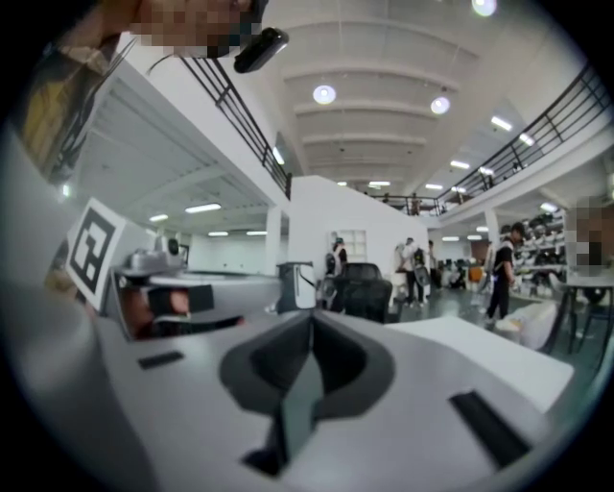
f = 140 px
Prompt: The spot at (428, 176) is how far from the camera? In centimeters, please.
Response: 443.6 centimeters

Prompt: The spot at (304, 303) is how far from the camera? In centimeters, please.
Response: 240.0 centimeters

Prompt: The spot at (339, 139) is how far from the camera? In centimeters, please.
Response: 477.6 centimeters

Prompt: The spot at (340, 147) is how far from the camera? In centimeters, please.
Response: 523.3 centimeters

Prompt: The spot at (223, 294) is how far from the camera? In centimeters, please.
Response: 8.5 centimeters

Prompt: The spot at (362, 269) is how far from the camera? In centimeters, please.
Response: 106.9 centimeters

